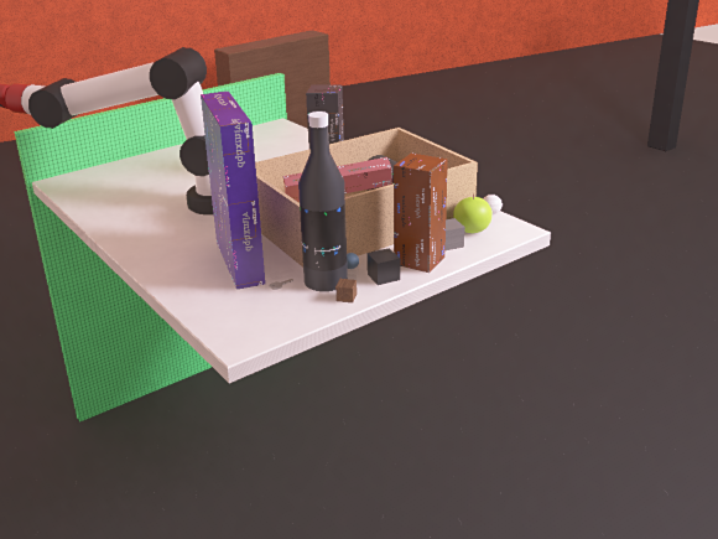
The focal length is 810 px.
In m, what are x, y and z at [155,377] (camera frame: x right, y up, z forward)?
(-0.578, -0.306, 2.279)

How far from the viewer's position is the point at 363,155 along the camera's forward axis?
1720 mm

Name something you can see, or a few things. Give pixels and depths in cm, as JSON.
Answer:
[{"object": "bottle", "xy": [322, 212], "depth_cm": 130.4}, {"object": "cube", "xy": [346, 290], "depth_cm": 133.2}, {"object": "box", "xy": [420, 211], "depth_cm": 137.7}]

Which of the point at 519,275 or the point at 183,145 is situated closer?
the point at 183,145

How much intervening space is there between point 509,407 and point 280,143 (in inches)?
36.72

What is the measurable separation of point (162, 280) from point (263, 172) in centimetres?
32.0

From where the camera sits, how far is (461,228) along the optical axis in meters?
1.488

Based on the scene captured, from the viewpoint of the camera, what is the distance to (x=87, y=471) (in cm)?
201.0

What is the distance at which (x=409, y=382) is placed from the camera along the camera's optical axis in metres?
2.315

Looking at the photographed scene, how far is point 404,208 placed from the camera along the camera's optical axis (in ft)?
4.565

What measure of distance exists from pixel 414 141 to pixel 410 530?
0.861 m

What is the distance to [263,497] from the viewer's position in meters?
1.928

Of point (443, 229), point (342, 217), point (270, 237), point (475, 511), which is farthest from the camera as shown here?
point (475, 511)

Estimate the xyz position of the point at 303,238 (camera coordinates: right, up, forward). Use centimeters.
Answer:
(-9.2, 5.2, 134.7)

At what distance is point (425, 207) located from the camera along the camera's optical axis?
4.491ft

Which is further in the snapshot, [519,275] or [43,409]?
[519,275]

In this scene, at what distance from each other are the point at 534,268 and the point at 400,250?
1.550 meters

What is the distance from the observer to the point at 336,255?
134.9cm
